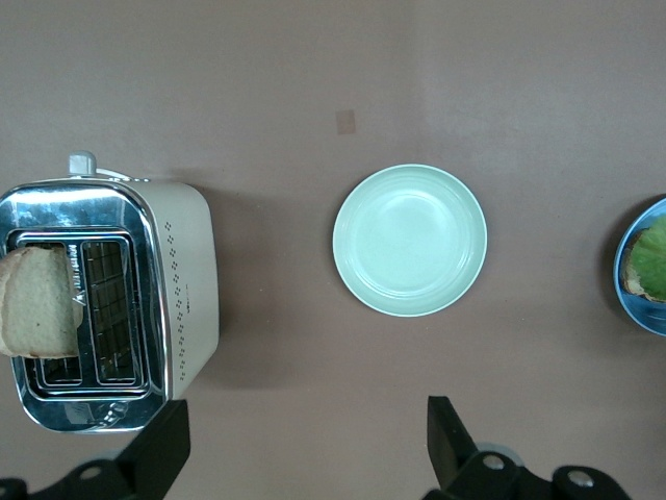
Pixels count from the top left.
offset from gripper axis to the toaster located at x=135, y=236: 171 millimetres left, then 60 millimetres up
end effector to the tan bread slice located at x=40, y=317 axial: 196 millimetres
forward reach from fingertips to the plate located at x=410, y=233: 377 millimetres
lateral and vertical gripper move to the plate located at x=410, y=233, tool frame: 108 millimetres right, then 57 millimetres up
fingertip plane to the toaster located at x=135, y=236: 204 millimetres
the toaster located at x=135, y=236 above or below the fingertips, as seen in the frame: above
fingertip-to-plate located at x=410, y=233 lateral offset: 108 millimetres right
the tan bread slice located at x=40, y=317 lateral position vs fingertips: 258 millimetres left
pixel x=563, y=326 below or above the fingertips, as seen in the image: above
